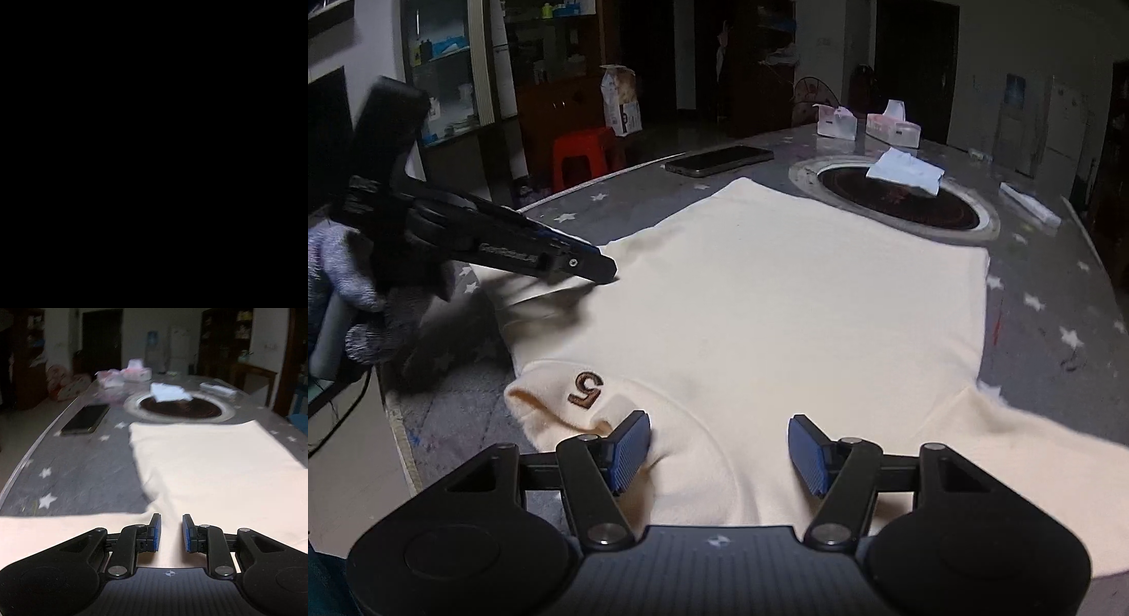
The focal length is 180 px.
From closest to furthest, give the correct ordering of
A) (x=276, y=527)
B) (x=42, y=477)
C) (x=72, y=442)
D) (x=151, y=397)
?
(x=276, y=527) < (x=42, y=477) < (x=72, y=442) < (x=151, y=397)

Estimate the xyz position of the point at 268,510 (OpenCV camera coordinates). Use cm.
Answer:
(13.1, 5.5, 17.5)

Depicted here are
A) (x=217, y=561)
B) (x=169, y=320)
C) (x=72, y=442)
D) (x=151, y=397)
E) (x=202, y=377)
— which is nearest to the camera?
(x=217, y=561)

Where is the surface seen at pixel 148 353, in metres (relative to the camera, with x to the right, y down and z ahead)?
(-0.202, -2.801, 4.147)

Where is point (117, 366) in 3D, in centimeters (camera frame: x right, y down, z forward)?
(-99.9, -248.3, 424.8)

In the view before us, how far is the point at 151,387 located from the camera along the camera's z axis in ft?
2.04

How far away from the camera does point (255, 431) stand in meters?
0.34

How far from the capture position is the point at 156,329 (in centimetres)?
380.4

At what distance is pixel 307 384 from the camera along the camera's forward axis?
94.10 inches

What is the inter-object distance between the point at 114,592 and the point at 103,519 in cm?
13.0

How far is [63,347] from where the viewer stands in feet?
9.98

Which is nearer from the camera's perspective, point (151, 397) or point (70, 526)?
point (70, 526)

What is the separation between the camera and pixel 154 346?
4.05 meters

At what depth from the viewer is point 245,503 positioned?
0.616 feet

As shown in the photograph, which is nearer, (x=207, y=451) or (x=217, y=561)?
(x=217, y=561)

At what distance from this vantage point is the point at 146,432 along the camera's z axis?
316mm

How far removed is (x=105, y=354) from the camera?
4.02m

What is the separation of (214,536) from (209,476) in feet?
0.49

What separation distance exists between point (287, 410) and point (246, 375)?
3.164ft

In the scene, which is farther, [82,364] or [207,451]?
[82,364]

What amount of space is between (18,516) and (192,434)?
1.000 ft

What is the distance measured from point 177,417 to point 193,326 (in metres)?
4.96

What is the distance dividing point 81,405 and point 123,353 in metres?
4.47
